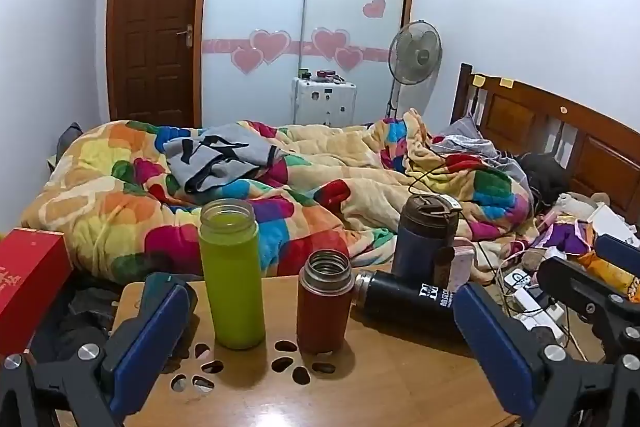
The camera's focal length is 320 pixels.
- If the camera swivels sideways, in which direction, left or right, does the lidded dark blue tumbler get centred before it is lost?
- right
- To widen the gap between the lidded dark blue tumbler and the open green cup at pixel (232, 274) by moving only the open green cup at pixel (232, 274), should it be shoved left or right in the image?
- left
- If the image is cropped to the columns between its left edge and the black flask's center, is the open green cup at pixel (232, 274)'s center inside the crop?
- yes
